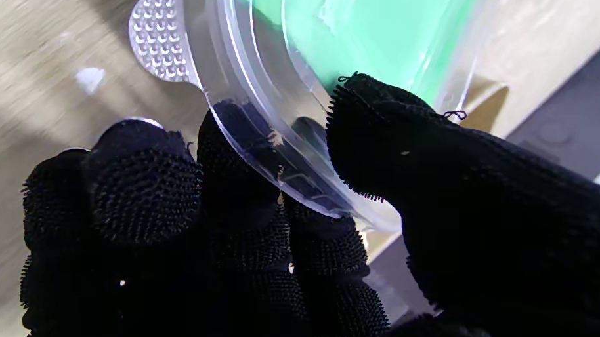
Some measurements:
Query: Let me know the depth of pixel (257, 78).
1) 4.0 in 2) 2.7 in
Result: 1
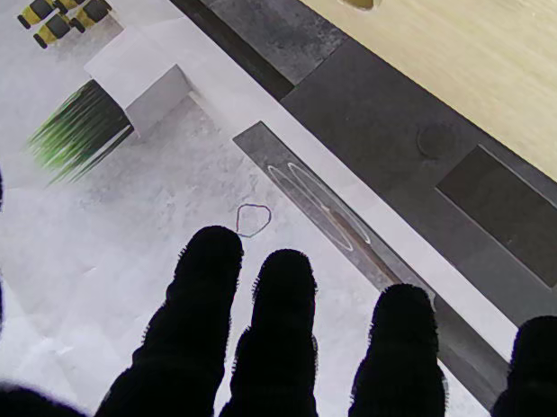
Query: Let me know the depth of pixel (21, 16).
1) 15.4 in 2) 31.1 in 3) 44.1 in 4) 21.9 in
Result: 4
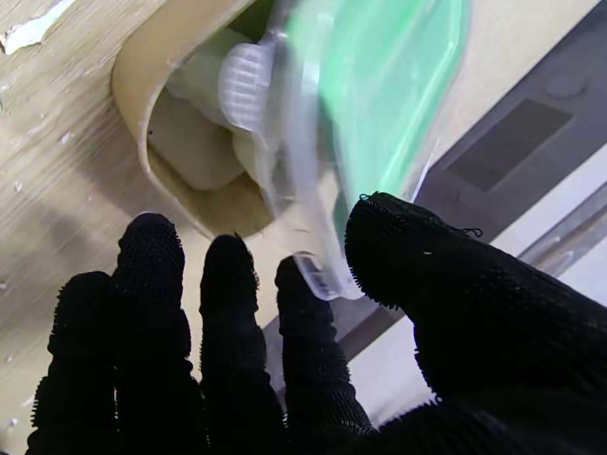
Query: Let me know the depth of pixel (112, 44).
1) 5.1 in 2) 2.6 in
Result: 1
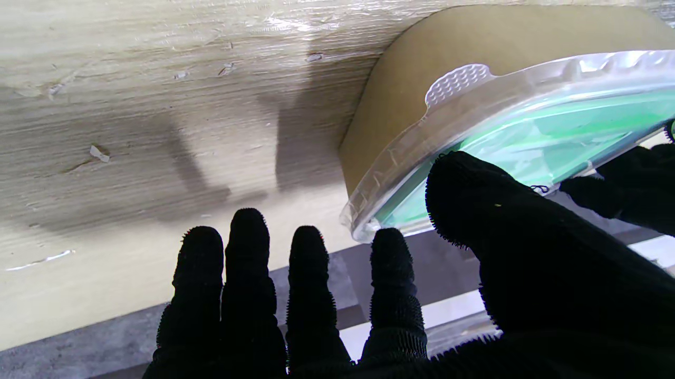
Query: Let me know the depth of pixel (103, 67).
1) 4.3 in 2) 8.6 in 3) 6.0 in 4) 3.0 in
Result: 4
